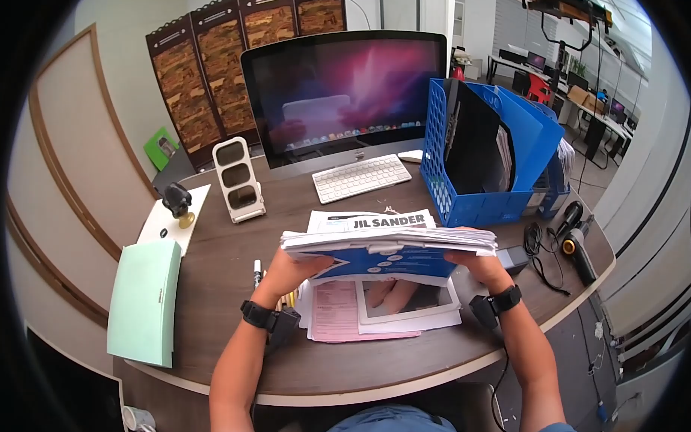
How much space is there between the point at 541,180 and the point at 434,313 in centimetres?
53.2

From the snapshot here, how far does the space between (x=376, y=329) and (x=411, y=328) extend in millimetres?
67

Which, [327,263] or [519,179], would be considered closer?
[327,263]

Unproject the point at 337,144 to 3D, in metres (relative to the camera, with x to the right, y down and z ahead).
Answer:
(-0.034, -0.286, 0.892)

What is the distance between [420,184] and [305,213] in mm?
349

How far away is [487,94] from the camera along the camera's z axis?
18.53 inches

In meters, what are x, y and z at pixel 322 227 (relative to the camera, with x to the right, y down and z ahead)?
(-0.056, 0.027, 0.555)

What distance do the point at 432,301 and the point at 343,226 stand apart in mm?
265

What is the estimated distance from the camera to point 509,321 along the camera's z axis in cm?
29.0

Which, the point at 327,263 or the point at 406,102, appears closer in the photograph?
the point at 327,263

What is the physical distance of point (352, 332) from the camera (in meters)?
0.383

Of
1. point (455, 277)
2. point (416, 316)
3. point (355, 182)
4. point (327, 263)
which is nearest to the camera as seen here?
point (327, 263)

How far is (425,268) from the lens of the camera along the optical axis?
16.41 inches

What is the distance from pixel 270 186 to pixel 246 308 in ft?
1.523

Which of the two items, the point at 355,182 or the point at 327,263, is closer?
the point at 327,263

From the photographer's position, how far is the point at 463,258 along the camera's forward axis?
0.315m

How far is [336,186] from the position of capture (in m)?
0.656

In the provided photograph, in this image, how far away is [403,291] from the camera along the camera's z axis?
431 mm

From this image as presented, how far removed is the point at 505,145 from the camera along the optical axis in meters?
0.375

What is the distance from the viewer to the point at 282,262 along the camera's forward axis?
0.339m

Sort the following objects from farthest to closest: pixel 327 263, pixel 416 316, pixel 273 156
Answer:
pixel 273 156 > pixel 416 316 > pixel 327 263

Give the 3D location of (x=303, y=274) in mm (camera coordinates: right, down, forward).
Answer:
(-63, 87, 336)

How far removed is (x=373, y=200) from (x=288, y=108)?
0.487 m
